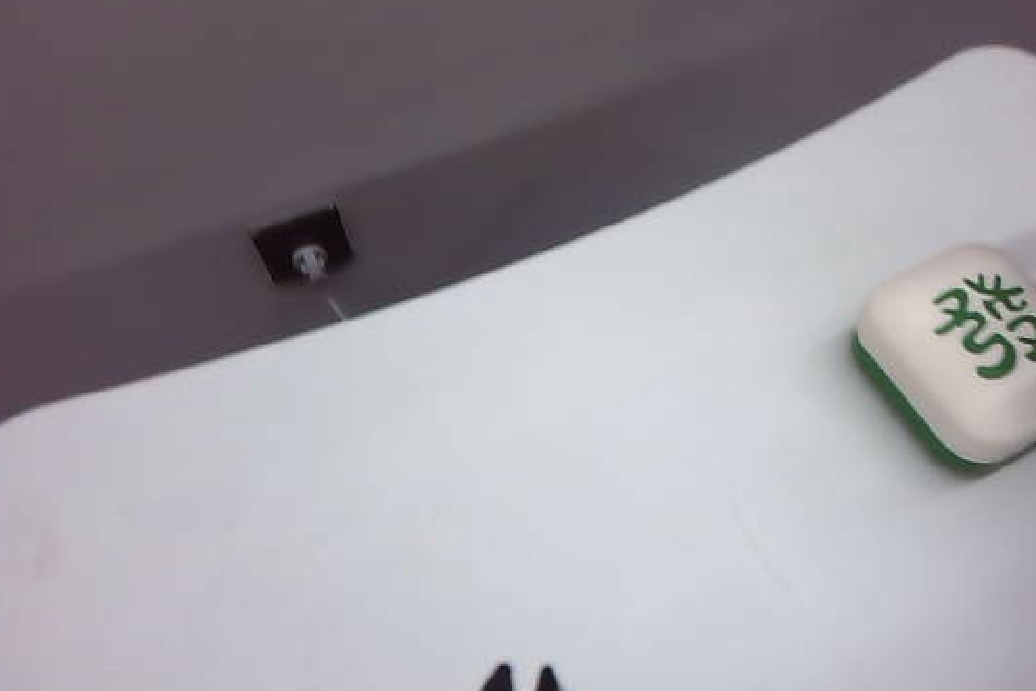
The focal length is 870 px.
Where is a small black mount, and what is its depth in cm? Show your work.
Position in the image: (306, 246)
Endpoints: (264, 262), (346, 235)
Span in pixels = √((346 - 264)² + (262 - 235)²) = 86 px
Physical span ≈ 8.6 cm
Depth = focal length × physical span / span in pixels = 870 × 8.6 / 86 = 87.0 cm
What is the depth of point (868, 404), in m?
0.475
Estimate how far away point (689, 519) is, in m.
0.437
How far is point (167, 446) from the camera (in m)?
0.447
